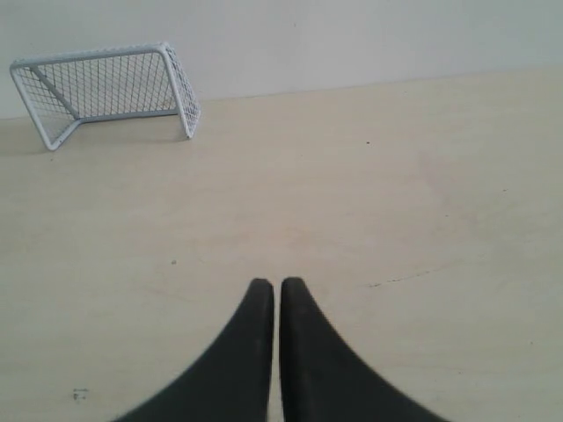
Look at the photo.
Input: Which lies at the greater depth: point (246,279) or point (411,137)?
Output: point (411,137)
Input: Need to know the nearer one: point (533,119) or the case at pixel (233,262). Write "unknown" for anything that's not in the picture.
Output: unknown
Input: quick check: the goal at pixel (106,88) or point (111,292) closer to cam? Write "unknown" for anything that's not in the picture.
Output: point (111,292)
